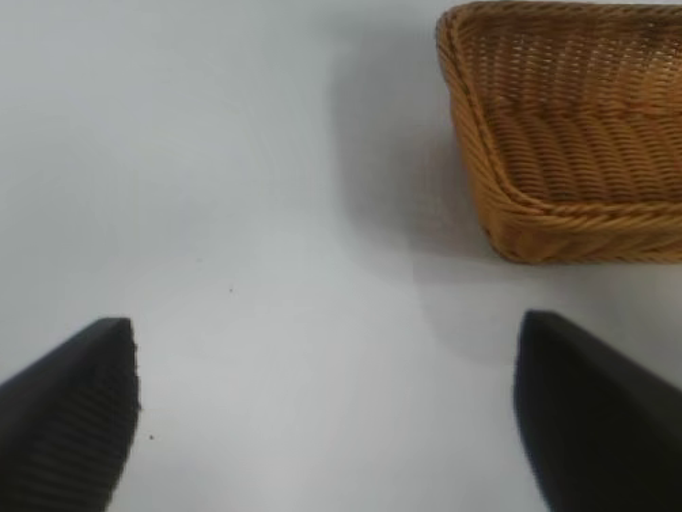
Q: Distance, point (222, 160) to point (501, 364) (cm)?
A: approximately 22.9 cm
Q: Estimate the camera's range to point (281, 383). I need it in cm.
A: approximately 39.1 cm
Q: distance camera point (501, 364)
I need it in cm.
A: approximately 41.2 cm
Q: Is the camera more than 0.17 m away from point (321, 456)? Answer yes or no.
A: yes
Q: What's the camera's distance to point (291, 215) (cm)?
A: approximately 46.1 cm
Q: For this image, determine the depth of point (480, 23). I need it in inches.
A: approximately 18.6 in
